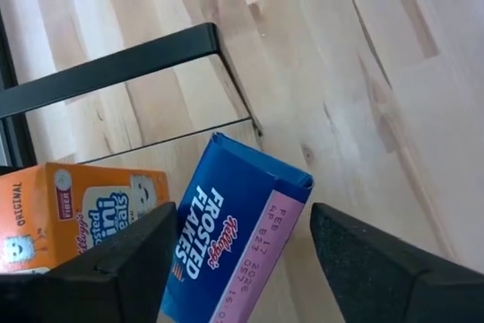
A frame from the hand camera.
Q1. does the gripper need to shift right to line up with the orange box at pixel [53, 206]
A1. no

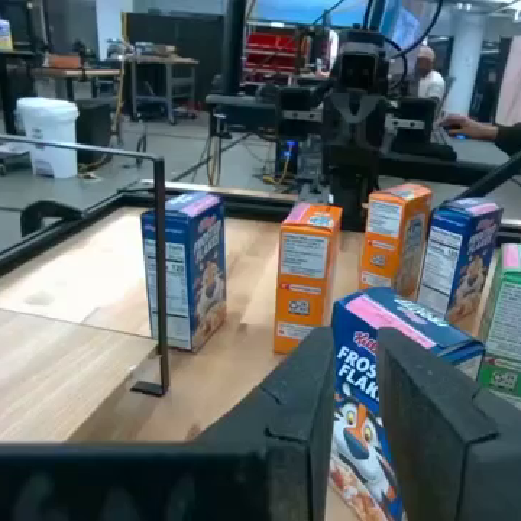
Q2. does the gripper need to shift right to line up with the blue cereal box at pixel [196, 245]
A2. no

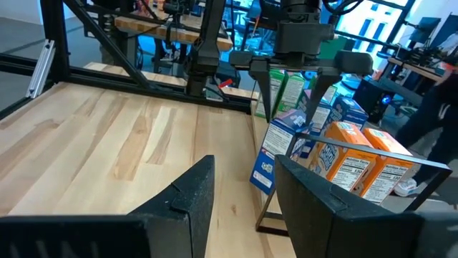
Q3. does the gripper need to shift right to line up with the blue box at pixel [282, 143]
A3. yes

